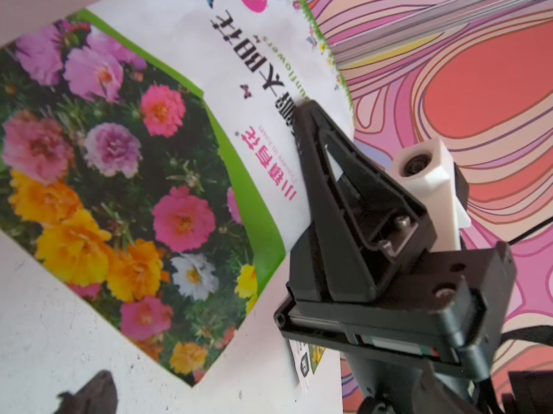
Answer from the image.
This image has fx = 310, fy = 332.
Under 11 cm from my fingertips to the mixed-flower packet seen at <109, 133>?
Yes
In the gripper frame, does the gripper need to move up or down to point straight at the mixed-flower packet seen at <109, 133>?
Up
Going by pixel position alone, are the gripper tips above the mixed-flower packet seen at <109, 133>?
No
